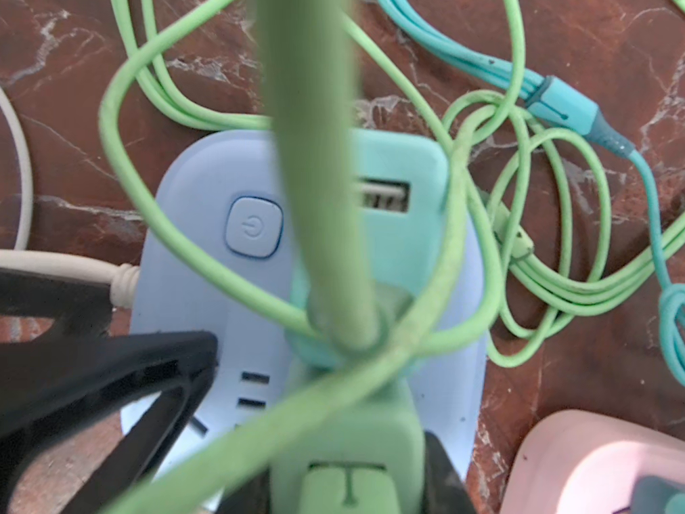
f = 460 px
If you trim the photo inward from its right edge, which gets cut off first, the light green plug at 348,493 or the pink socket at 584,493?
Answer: the pink socket
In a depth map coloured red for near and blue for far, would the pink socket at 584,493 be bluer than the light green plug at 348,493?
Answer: yes
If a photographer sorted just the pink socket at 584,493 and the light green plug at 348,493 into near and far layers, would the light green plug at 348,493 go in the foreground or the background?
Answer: the foreground
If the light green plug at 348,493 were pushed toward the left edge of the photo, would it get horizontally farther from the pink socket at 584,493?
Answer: yes
